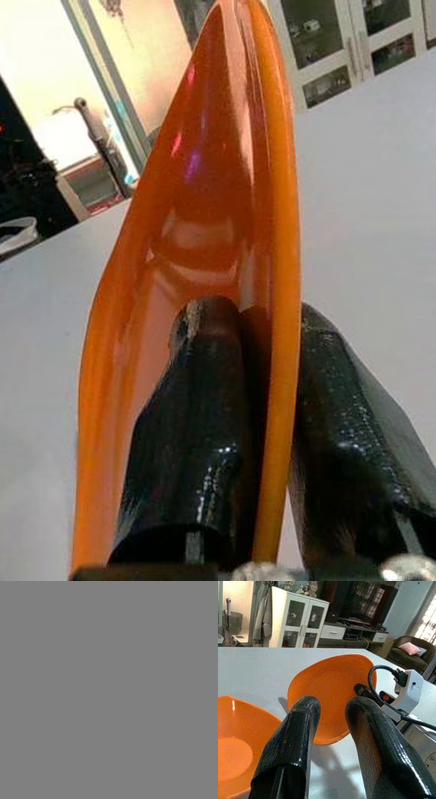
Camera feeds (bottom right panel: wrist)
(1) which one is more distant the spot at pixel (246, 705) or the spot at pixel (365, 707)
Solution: The spot at pixel (246, 705)
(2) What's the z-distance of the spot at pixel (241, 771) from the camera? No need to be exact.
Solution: Approx. 29 centimeters
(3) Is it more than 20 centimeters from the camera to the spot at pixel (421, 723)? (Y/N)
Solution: Y
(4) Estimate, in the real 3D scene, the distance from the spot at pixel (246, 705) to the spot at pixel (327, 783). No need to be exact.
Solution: Approx. 21 centimeters
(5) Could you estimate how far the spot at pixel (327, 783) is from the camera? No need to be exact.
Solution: Approx. 33 centimeters
